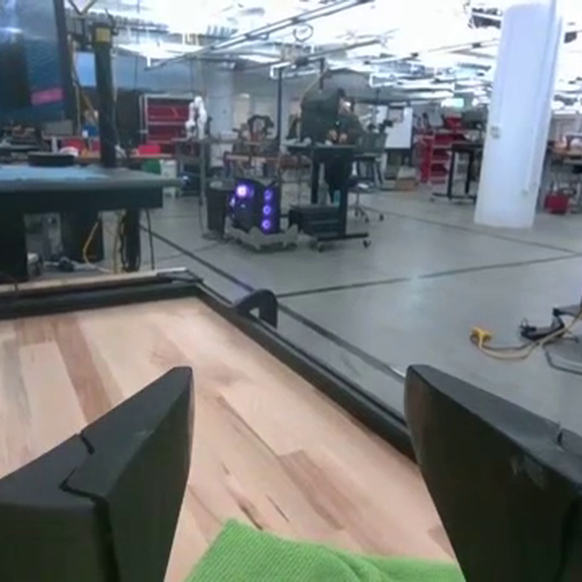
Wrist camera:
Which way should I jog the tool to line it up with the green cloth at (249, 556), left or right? Left.
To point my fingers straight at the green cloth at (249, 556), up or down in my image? Down.
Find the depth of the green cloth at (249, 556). 25.5 centimeters.
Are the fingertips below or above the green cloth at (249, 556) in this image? Above.
